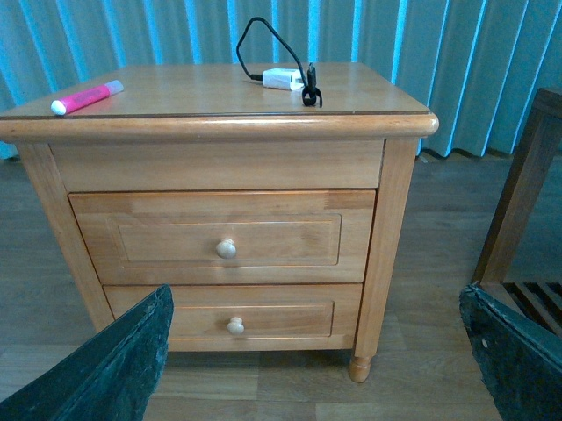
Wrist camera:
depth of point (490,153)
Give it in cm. 161 cm
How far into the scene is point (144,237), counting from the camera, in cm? 45 cm
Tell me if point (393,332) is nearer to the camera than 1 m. Yep
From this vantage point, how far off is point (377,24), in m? 1.32 m
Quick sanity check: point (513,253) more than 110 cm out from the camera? Nope
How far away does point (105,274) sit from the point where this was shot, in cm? 49 cm
